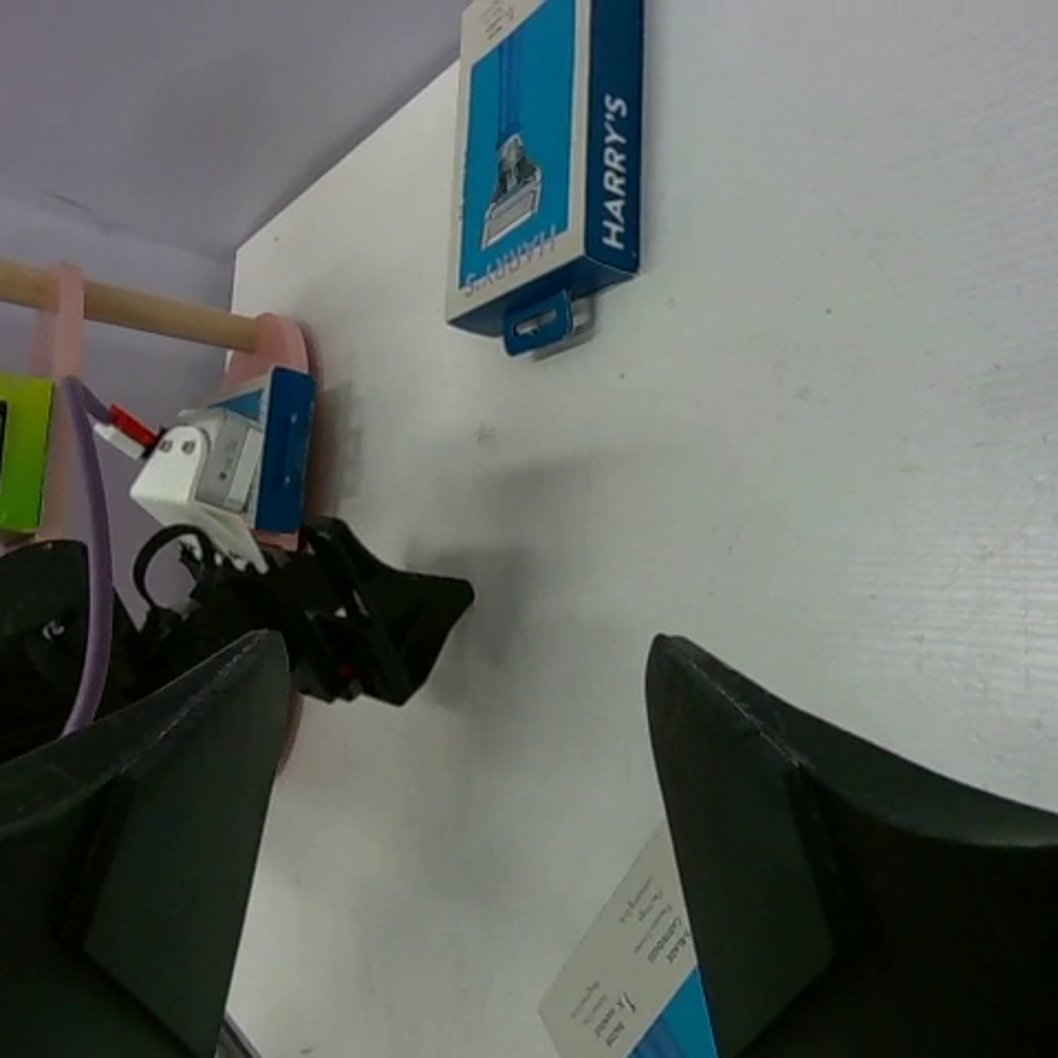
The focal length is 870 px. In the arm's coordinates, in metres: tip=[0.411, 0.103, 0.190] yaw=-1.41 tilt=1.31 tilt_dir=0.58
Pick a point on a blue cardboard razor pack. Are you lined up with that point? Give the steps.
Blue cardboard razor pack: at (547, 170)
Going straight down, the gripper lands at: (996, 669)
Offset right in the image ≈ -0.156 m
Offset up in the image ≈ 0.239 m
Image right, in the arm's axes = (cos(yaw), sin(yaw)) = (cos(-1.41), sin(-1.41)) = (0.160, -0.987)
Image up, in the arm's axes = (-sin(yaw), cos(yaw)) = (0.987, 0.160)
Move = offset right × image right + offset up × image up = -0.156 × (0.160, -0.987) + 0.239 × (0.987, 0.160) = (0.211, 0.192) m
New position = tip + move = (0.411, 0.103) + (0.211, 0.192) = (0.622, 0.295) m
Length of the move = √(0.211² + 0.192²) = 0.285 m
Lined up (within 0.02 m)? 0.285 ≥ 0.02, so no
